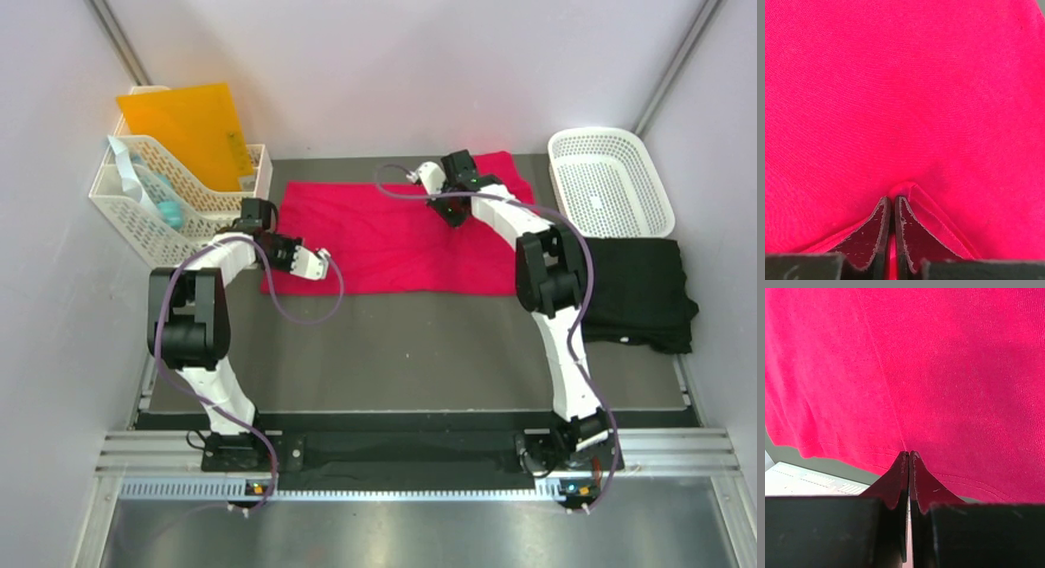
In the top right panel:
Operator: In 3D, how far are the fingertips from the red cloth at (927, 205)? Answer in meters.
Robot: Approximately 0.021 m.
